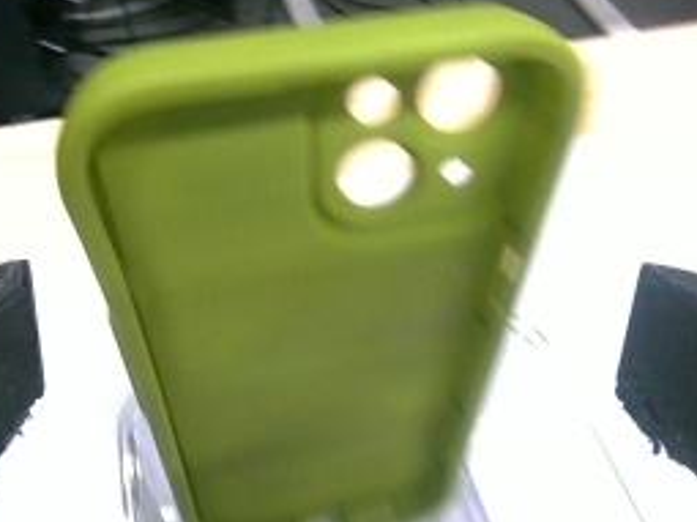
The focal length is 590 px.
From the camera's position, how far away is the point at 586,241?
10.16 inches

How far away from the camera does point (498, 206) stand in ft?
0.364

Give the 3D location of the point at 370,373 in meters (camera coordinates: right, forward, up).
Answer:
(0.004, 0.132, -0.024)

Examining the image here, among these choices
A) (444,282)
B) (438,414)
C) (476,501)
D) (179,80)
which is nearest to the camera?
(179,80)

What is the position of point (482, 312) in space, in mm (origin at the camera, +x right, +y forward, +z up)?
(27, 128, -11)

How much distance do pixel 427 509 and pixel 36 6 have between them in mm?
1326

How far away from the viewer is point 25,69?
3.454 feet

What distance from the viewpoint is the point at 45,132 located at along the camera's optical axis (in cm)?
29.8

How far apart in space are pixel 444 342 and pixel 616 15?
5.576 ft

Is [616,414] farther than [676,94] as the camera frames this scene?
No

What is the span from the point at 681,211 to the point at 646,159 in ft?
0.102

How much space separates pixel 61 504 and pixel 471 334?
14.2 cm

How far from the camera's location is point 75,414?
0.200m

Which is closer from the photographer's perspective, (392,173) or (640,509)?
(640,509)

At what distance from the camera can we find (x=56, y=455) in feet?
0.625

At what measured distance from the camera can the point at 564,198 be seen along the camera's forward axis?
0.892 feet

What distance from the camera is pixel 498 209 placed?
11.1 cm
